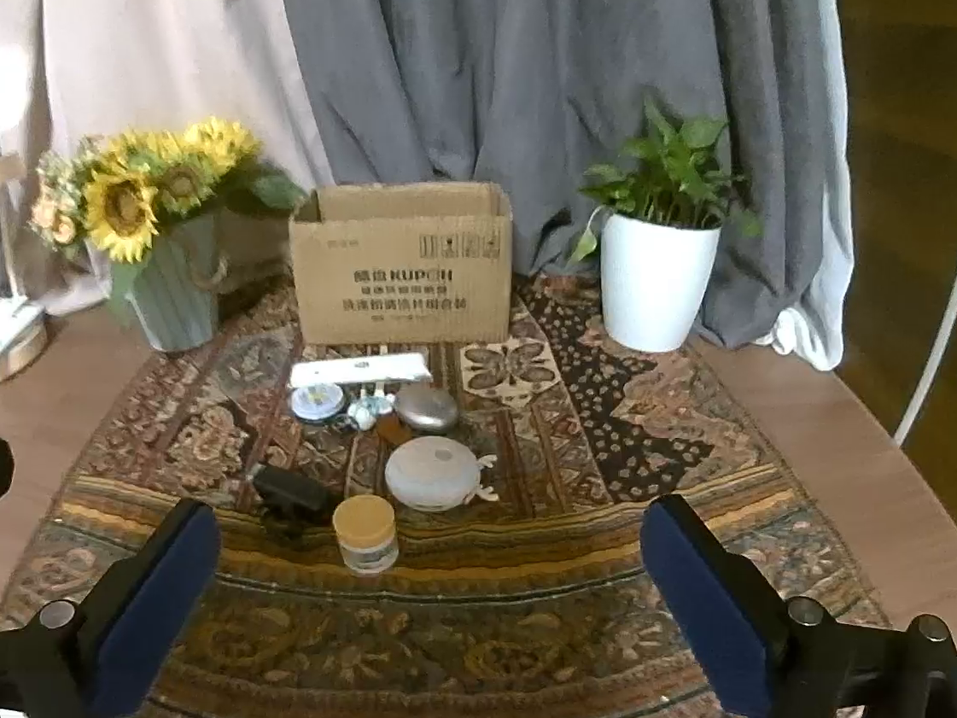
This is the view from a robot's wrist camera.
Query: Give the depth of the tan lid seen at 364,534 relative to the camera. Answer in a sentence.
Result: Looking through the camera, the tan lid seen at 364,534 is about 31.8 cm away.
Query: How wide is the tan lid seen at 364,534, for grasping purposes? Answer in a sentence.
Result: The tan lid seen at 364,534 is approximately 4.0 cm in width.
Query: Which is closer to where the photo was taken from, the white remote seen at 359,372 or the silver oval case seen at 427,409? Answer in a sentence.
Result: Comparing the white remote seen at 359,372 with the silver oval case seen at 427,409, the nearer to the camera is the silver oval case.
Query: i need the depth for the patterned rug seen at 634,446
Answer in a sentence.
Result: The patterned rug seen at 634,446 appears at a camera distance of 43.3 cm.
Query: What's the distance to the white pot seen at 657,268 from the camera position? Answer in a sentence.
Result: The white pot seen at 657,268 lies at roughly 51.4 cm from the camera.
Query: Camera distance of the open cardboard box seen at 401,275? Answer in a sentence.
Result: The open cardboard box seen at 401,275 is at a depth of 54.8 cm.
